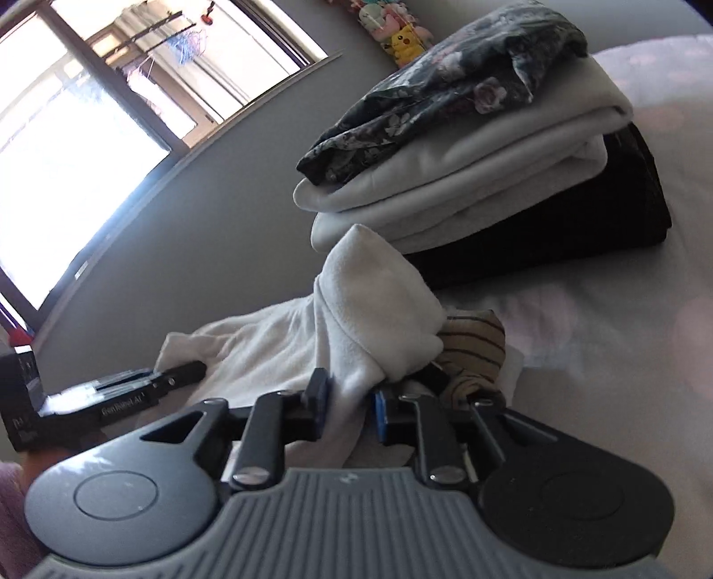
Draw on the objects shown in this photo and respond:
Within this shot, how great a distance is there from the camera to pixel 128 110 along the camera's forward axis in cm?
89.7

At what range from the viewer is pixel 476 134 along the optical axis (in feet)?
0.522

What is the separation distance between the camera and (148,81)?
67.47 inches

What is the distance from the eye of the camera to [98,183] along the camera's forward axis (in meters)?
0.916

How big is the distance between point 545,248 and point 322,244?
187mm

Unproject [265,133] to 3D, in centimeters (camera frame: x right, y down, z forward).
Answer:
(-31.8, -62.9, 112.6)

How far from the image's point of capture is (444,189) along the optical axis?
18.9cm

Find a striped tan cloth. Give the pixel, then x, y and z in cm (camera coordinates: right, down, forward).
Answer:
(475,352), at (6.7, 2.8, 17.0)

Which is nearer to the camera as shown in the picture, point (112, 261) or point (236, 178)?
point (112, 261)

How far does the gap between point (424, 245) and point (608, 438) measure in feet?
0.643

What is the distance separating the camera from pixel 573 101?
0.376 ft

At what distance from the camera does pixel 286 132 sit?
117.2 centimetres

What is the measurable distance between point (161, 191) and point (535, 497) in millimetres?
1167

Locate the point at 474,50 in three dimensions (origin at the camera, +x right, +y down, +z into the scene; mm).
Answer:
(62, -124, 123)

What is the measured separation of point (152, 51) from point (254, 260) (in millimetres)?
2026

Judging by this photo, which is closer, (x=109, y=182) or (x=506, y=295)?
(x=506, y=295)

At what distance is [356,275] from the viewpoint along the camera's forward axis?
138mm

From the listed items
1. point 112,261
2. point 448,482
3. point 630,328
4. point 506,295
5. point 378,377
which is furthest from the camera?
point 112,261
